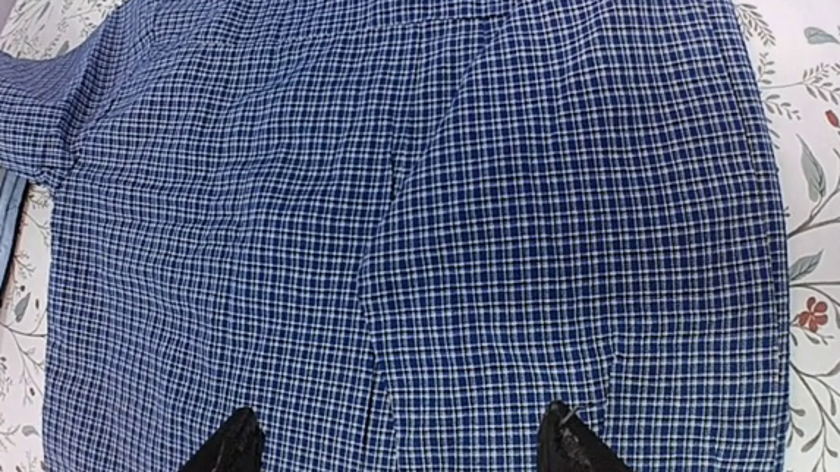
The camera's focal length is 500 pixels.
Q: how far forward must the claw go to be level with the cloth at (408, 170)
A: 15.9 cm ahead.
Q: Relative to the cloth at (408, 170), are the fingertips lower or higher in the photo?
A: In the photo, the fingertips appear lower than the cloth at (408, 170).
